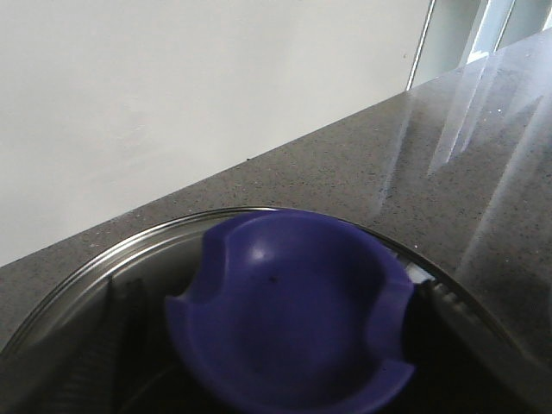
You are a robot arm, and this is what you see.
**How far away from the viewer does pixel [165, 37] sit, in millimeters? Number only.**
344

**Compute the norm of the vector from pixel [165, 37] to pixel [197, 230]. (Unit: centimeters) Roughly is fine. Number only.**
21

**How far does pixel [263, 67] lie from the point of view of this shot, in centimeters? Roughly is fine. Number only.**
44

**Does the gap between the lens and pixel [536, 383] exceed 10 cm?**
No.

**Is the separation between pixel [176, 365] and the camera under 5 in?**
No.

